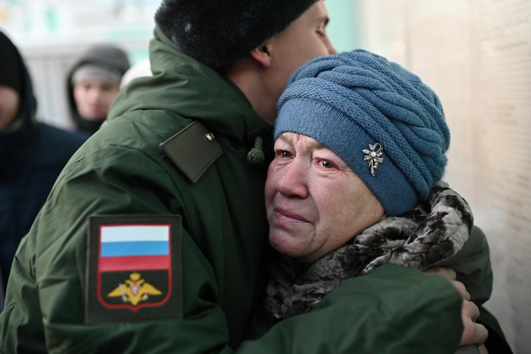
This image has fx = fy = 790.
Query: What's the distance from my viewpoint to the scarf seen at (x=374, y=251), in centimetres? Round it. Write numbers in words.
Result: Ninety-five centimetres
